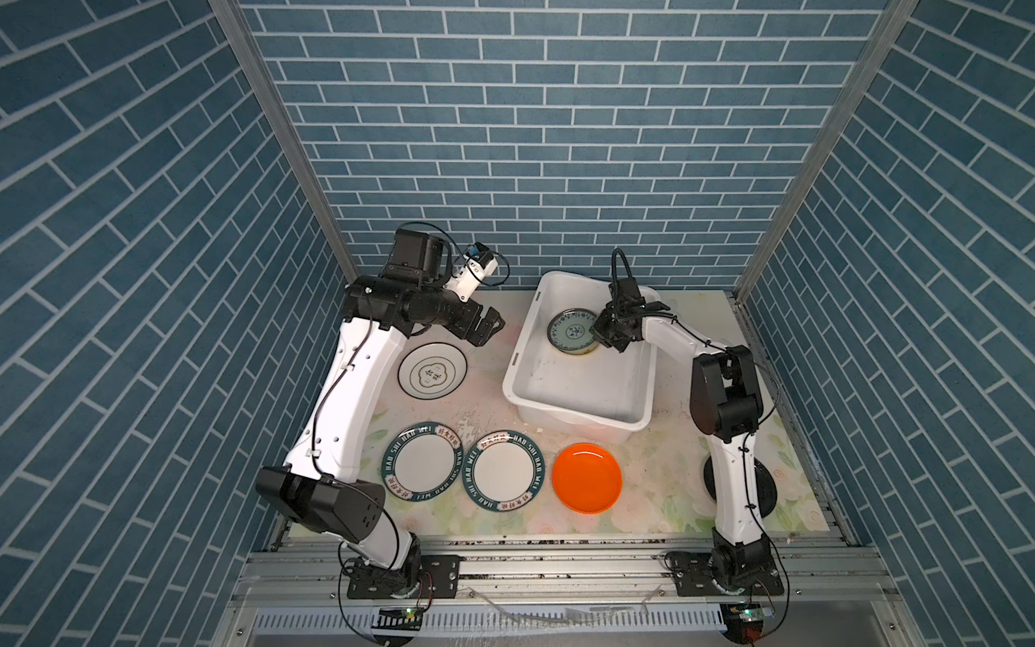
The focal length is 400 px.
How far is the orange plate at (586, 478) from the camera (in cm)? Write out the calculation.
Real size ≈ 15.3 cm
Edges: (551, 478), (621, 478)
Size in the image = 621 - 551 = 70 px
Depth = focal length × real size / size in the image = 400 × 15.3 / 70 = 87.4 cm
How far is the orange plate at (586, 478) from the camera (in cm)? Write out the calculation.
Real size ≈ 15.3 cm
Edges: (586, 441), (586, 514)
Size in the image = 514 - 441 = 73 px
Depth = focal length × real size / size in the image = 400 × 15.3 / 73 = 83.8 cm
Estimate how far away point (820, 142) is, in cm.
90.1
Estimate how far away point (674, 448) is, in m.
0.915
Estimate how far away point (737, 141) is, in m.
0.913
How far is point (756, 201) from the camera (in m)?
1.036
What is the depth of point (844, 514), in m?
0.865
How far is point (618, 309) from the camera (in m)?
0.849
